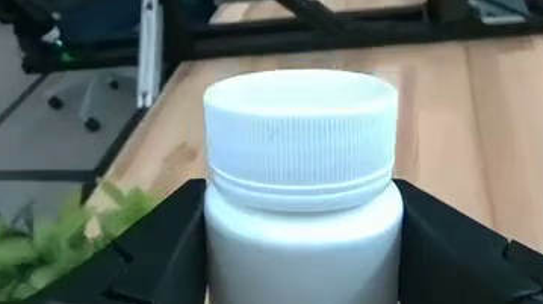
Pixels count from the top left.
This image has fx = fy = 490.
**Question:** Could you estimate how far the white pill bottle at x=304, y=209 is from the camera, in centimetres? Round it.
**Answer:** Around 8cm.

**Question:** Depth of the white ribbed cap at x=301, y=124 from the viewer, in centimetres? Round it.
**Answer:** Around 7cm.

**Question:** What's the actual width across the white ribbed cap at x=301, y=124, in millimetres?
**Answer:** Around 31mm.

